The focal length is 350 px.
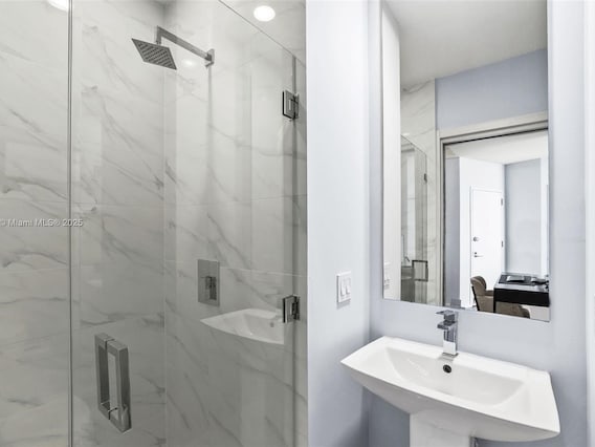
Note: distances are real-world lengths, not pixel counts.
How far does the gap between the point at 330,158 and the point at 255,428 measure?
3.40ft

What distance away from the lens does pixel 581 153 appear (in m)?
1.23

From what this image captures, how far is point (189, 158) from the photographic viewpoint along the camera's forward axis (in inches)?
39.6

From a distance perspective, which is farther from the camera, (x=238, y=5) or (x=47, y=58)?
(x=238, y=5)

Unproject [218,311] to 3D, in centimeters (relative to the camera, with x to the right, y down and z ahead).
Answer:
(-26, 28, 111)

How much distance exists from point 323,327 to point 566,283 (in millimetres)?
867

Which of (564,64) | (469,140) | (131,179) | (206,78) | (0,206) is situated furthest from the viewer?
(469,140)

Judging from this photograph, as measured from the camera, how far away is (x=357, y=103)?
1617 millimetres

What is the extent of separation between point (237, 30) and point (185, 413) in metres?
1.23

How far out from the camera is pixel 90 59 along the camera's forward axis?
2.69ft

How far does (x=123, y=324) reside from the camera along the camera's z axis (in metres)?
0.88

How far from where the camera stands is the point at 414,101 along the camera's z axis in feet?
5.25

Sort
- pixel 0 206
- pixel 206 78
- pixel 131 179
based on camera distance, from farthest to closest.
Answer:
pixel 206 78 > pixel 131 179 > pixel 0 206

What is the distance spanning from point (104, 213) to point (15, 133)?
0.25 metres

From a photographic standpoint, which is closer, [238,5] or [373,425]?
[238,5]

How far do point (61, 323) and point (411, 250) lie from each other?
136 centimetres

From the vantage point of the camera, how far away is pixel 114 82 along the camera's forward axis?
0.86 metres

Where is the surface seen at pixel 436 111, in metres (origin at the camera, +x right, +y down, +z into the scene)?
(0.61, -0.49, 1.56)

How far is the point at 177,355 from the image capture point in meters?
0.99

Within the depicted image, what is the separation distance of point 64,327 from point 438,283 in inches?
54.3

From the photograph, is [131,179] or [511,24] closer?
[131,179]

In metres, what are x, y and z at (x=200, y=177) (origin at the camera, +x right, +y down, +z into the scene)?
(-0.29, -0.14, 1.04)

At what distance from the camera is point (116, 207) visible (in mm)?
871
